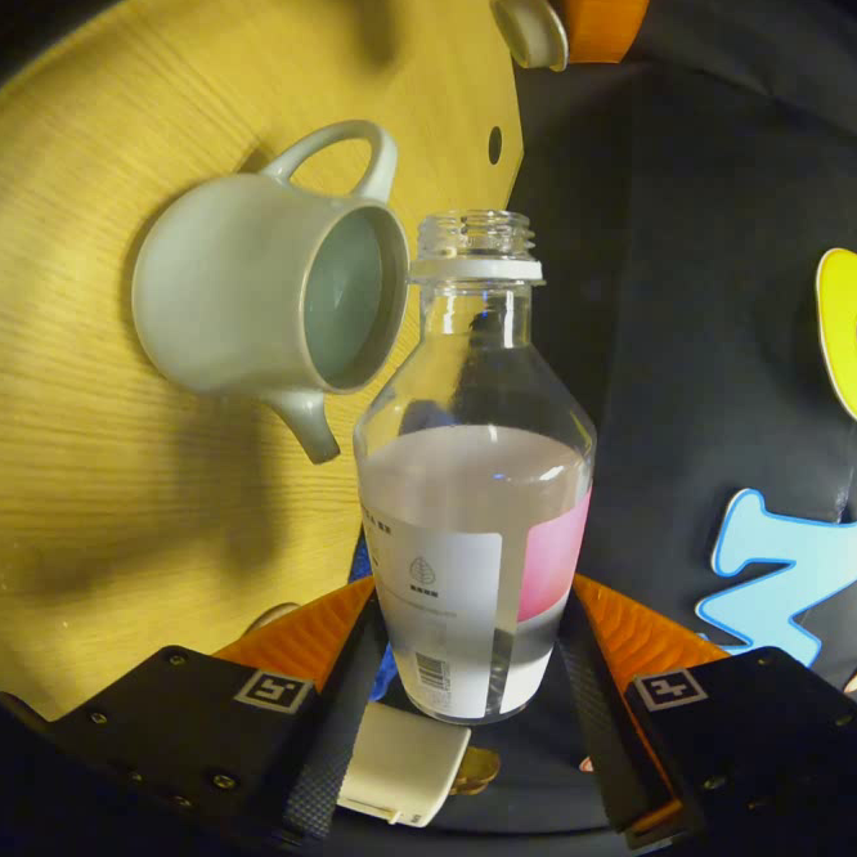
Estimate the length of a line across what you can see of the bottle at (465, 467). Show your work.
Actual span ≈ 5.1 cm
Opposite edges: (359, 481), (593, 451)
Span in pixels = √((593 − 359)² + (481 − 451)²) = 236 px
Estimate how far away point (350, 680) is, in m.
0.076
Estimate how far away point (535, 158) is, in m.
0.486
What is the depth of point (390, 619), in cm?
9.7
